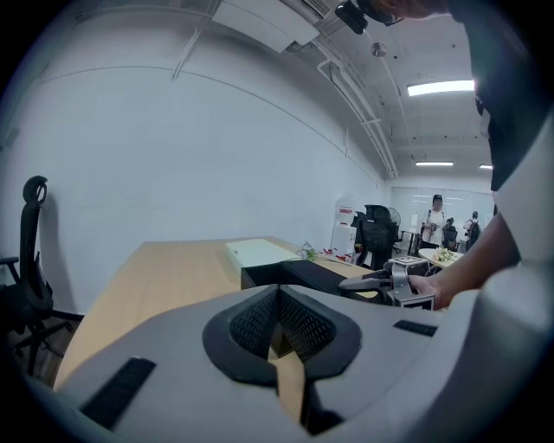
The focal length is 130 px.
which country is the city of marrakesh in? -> morocco
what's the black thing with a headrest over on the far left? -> an office chair
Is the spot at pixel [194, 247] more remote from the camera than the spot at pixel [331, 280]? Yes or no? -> Yes.
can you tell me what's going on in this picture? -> it's a fisheye view of a white-walled office, with a gripper over a wooden table, someone's arm reaching in on the right, and chairs and people in the background.
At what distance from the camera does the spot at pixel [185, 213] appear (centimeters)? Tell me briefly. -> Roughly 81.5 centimeters from the viewpoint.
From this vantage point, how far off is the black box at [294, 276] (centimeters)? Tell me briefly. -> It's 32.1 centimeters away.
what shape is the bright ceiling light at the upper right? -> it's a long, thin rectangle.
